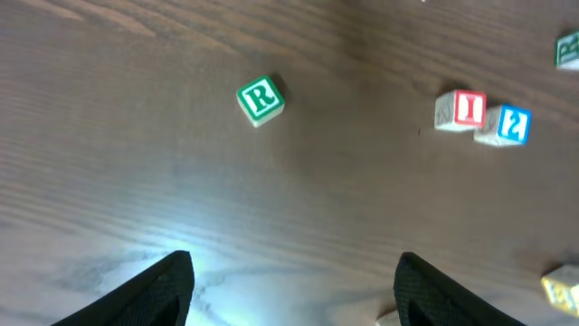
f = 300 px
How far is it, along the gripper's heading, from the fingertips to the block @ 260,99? approximately 16.3cm
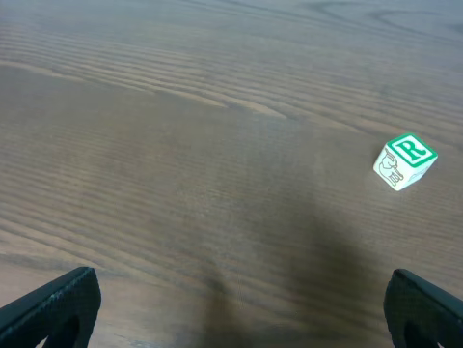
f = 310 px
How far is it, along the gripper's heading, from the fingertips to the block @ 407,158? approximately 14.9cm
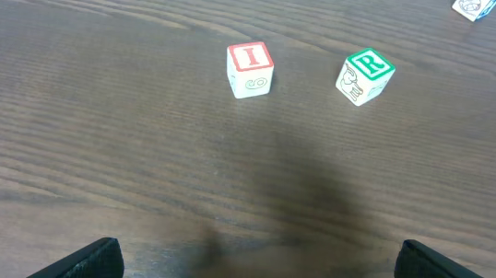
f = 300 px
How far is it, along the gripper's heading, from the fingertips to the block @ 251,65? approximately 15.7cm
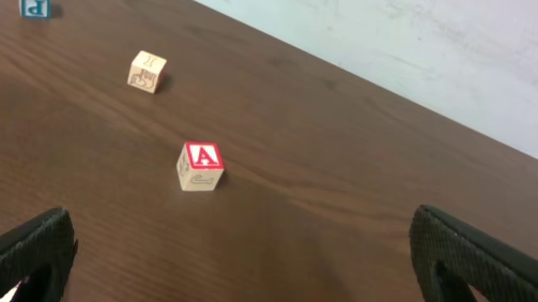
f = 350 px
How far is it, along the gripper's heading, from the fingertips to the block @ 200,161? approximately 17.2cm
